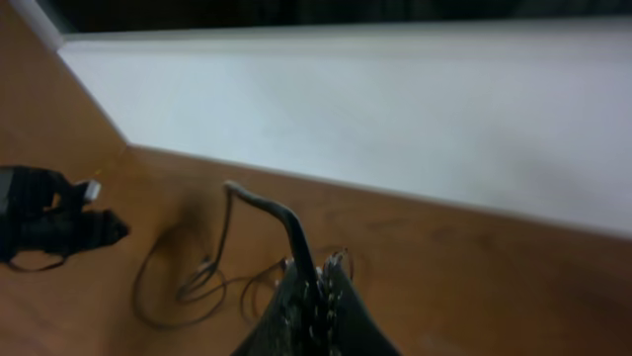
**Distance of point column 184, row 285 from the lens?**
approximately 28.6 in

**Is distance camera to point column 557, row 293 smaller than 9.2 in? Answer yes or no.**
no

**Find the distance between point column 256, row 209 and the camera.**
approximately 33.0 in

**Point column 320, row 240 is how far from the camera?**
approximately 28.9 in

